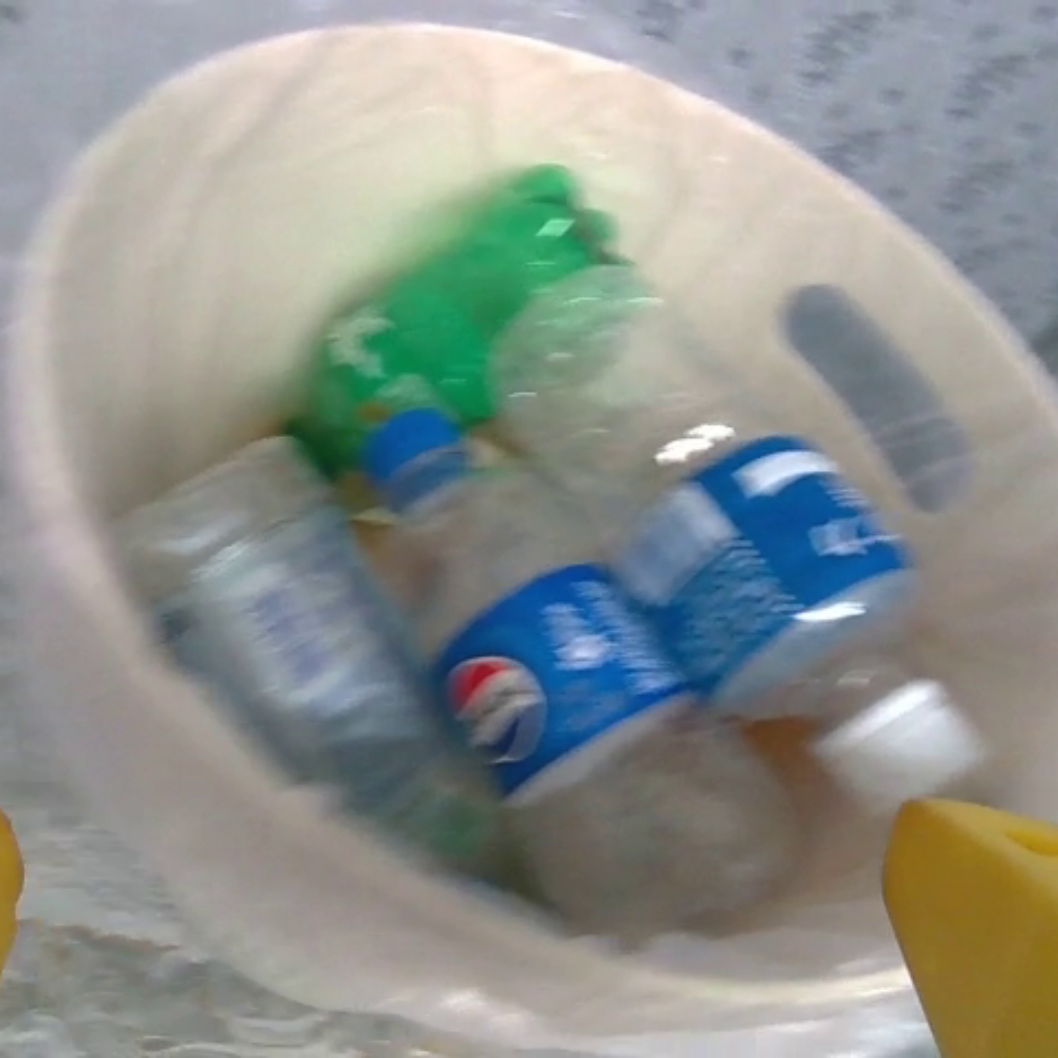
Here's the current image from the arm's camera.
> Which is nearer to us in this shot, the bin or the green bottle?
The bin.
> How far into the scene is the plastic bottles, counting from the camera?
Approximately 8.1 inches.
> What is the maximum extent of the plastic bottles?
Approximately 6.2 inches.
> Is the plastic bottles's width under 4 inches?
Yes.
